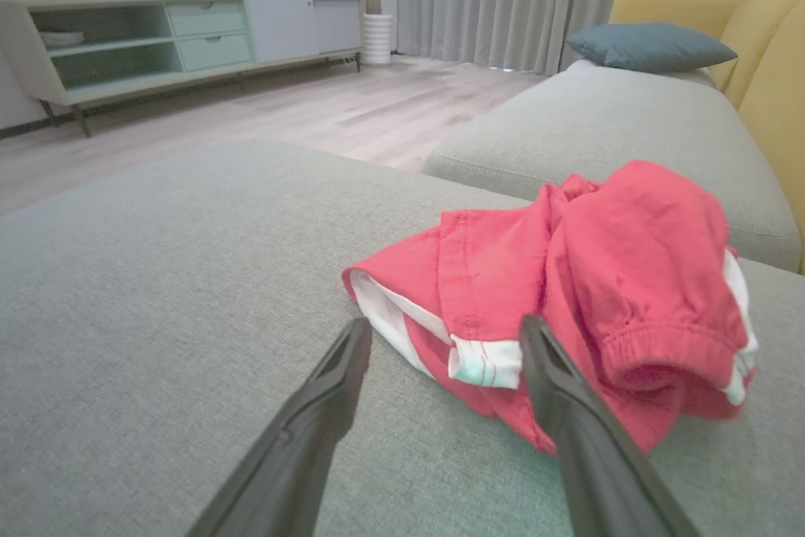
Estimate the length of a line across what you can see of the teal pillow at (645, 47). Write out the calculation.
Physical size ≈ 55.3 cm
Opposite edges: (571, 47), (729, 47)
Apparent size = 729 − 571 = 158 px
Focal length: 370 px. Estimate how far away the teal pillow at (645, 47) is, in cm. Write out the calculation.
Distance = focal length × physical size ÷ apparent size = 370 × 55.3 ÷ 158 = 129.5 cm
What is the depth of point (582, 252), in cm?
17.0
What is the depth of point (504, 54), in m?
3.240
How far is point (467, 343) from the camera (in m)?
0.158
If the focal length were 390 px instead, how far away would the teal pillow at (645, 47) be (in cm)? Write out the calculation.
Distance = focal length × physical size ÷ apparent size = 390 × 55.3 ÷ 158 = 136.5 cm
